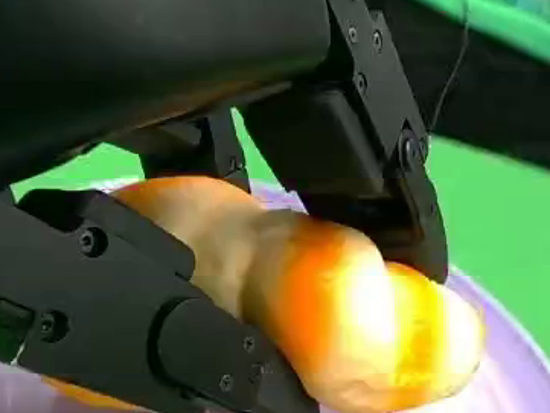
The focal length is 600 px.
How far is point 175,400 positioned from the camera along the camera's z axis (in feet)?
0.33

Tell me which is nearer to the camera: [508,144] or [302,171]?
[302,171]

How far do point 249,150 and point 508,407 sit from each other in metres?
0.22

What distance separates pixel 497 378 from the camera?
216mm

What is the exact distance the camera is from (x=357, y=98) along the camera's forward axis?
0.381 feet

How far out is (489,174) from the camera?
444 mm

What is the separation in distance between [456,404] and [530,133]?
0.68m

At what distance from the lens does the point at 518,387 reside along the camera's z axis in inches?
8.19

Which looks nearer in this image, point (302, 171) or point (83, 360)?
point (83, 360)

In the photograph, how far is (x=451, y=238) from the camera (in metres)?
0.33

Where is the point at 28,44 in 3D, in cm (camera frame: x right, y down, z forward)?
(-2.3, -1.5, 6.0)

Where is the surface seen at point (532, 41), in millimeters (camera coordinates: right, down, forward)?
(327, -211, 740)

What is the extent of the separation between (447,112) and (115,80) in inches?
30.56

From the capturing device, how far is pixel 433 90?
782 mm

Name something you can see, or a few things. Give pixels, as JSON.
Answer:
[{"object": "bread", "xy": [349, 311]}]

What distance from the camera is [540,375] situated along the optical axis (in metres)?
0.21

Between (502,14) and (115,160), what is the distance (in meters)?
0.60

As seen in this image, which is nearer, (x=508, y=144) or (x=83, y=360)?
(x=83, y=360)
